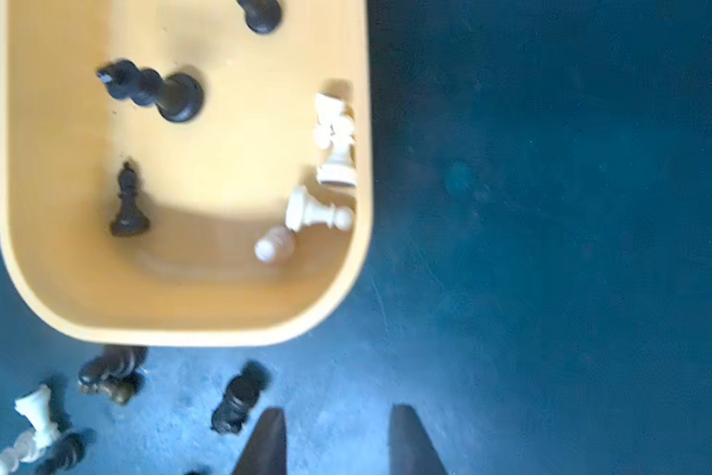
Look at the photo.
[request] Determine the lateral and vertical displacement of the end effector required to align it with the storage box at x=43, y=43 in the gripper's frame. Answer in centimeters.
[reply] 13.5 cm to the left, then 3.5 cm up
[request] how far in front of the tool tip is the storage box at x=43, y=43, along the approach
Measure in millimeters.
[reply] 167 mm
